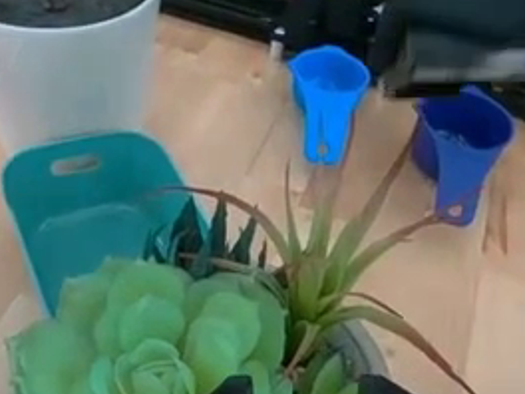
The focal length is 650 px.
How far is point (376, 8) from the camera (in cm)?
59.0
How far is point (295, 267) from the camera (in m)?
0.230
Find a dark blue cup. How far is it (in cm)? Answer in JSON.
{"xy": [464, 132], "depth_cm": 53.5}
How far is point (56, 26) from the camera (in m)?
0.392
